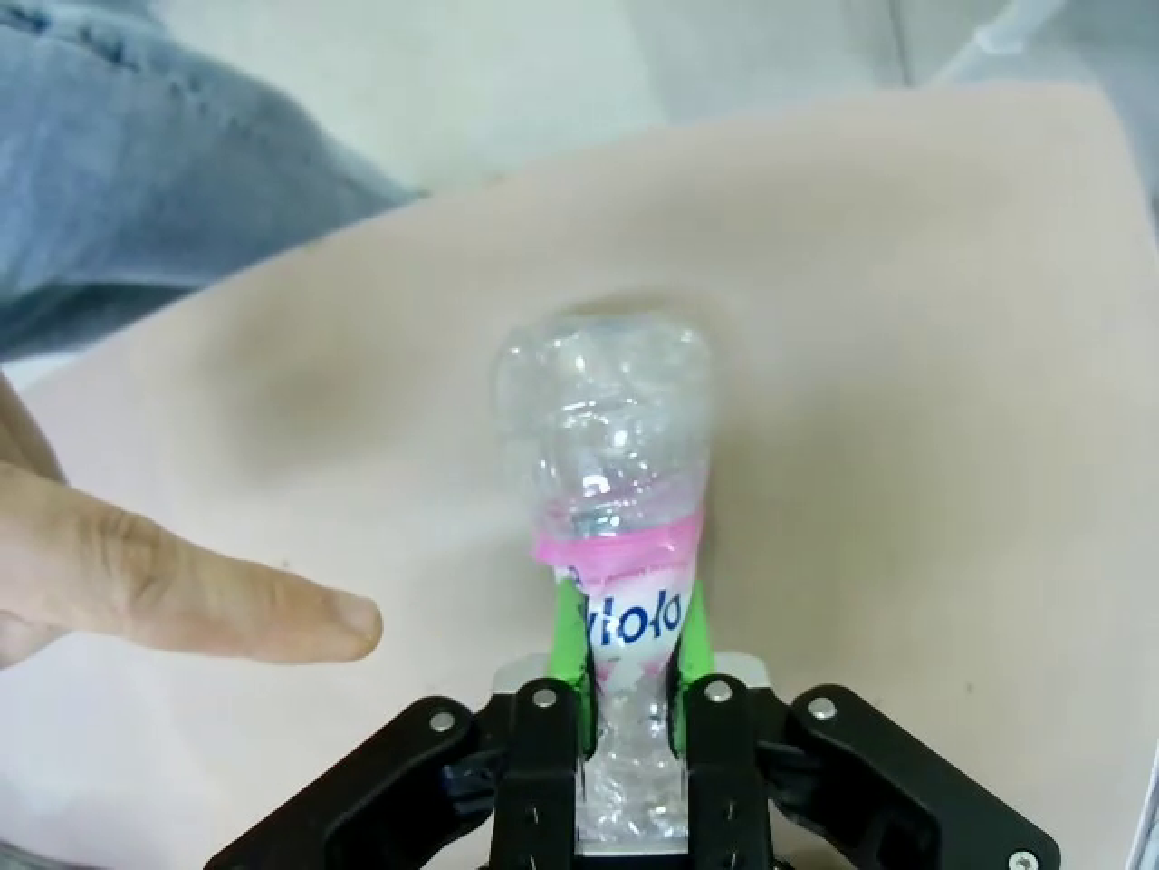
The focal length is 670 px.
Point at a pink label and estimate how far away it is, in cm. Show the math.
Position in the image: (634, 575)
Opposite edges: (619, 535), (642, 676)
Apparent span = sqrt((642 - 619)**2 + (676 - 535)**2) = 143 px
Real span ~ 2.8 cm
Distance = focal length * real span / apparent span = 670 * 2.8 / 143 = 13.1 cm
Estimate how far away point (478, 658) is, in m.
0.19
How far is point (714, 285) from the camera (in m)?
0.17
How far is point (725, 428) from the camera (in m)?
0.17
